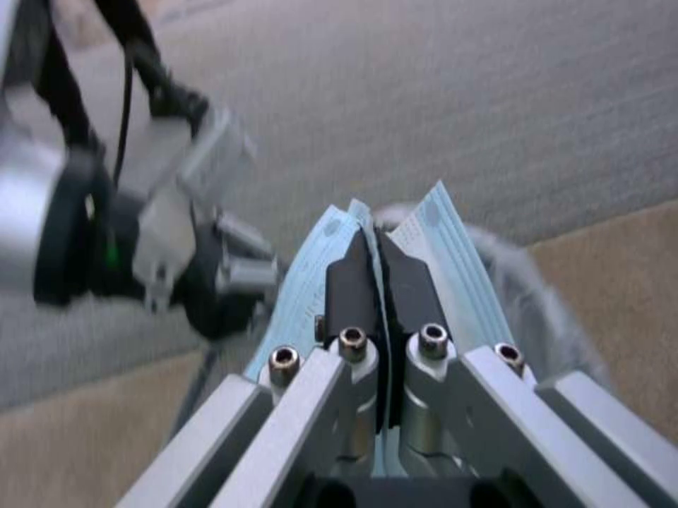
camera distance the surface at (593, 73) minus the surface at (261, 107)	-32.8 centimeters
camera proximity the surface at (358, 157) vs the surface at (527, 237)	the surface at (527, 237)
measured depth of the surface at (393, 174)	90.0 centimeters
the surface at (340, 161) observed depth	99.1 centimeters
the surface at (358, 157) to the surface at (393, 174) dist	12.9 centimeters
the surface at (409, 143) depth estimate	96.1 centimeters
